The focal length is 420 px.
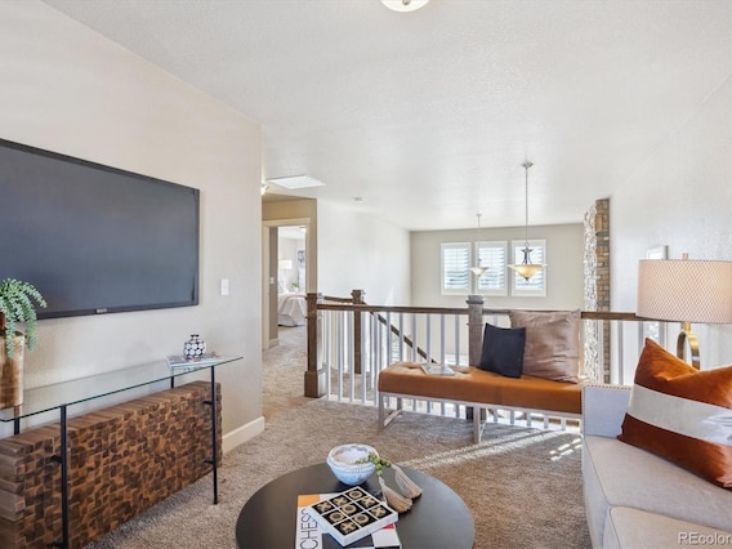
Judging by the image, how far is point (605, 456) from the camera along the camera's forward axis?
5.93 feet

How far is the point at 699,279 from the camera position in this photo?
2.29 m

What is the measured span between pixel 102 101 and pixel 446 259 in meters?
9.43

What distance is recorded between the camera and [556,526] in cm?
215

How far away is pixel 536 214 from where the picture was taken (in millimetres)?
8267

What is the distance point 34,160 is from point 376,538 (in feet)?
6.90

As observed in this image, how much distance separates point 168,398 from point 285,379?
2.98 m

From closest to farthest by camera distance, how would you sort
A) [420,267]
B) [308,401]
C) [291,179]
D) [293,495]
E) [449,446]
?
[293,495] < [449,446] < [308,401] < [291,179] < [420,267]

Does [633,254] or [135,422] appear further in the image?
[633,254]

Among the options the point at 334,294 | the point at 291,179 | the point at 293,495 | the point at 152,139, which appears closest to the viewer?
the point at 293,495

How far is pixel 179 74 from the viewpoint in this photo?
2.56 metres

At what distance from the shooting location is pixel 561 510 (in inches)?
90.3

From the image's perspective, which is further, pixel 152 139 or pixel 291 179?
pixel 291 179

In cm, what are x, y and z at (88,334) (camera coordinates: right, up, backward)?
(-142, -31, -209)

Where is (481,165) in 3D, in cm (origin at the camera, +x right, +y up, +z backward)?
(125, 119, -465)

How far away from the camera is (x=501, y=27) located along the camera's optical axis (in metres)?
2.14

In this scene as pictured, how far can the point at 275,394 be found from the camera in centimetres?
450

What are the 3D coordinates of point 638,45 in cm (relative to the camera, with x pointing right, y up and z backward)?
(145, 122, -230)

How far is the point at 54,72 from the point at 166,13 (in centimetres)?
61

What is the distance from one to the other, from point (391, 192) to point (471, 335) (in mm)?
2959

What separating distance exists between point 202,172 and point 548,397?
284 cm

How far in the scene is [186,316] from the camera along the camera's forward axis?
271 centimetres

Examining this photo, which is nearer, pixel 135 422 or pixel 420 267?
pixel 135 422
